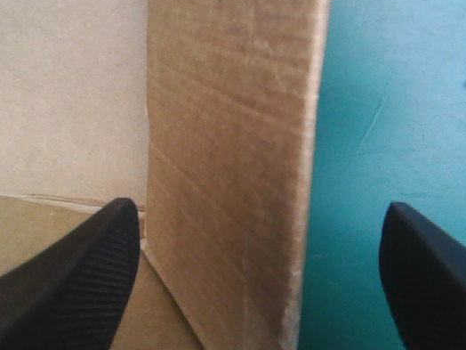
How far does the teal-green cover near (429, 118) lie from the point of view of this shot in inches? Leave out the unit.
7.8

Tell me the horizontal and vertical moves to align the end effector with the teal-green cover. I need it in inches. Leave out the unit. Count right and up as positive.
(3.0, 0.1)

